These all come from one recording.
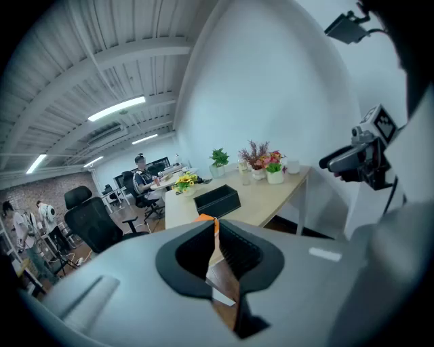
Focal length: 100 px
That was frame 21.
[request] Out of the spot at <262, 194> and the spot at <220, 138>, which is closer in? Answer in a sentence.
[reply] The spot at <262, 194> is in front.
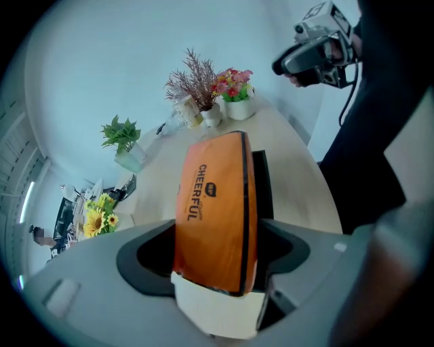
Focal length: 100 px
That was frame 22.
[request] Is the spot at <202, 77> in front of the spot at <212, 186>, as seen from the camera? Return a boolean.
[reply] False
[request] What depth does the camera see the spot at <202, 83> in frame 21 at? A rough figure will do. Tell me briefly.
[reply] Looks like 142cm.
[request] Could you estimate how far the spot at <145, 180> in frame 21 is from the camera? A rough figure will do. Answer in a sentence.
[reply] The spot at <145, 180> in frame 21 sits about 190cm away.
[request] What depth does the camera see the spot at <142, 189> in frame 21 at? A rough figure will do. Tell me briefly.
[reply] 181cm from the camera.
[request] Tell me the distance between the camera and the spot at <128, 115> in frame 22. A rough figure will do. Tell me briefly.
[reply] About 64cm from the camera.
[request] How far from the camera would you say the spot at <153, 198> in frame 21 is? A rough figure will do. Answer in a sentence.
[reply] Its depth is about 200cm.
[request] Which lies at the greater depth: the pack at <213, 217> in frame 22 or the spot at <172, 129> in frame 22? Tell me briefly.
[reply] The spot at <172, 129> in frame 22, I'd say.
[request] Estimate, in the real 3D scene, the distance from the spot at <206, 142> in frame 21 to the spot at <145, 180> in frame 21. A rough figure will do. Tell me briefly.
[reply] About 153cm.
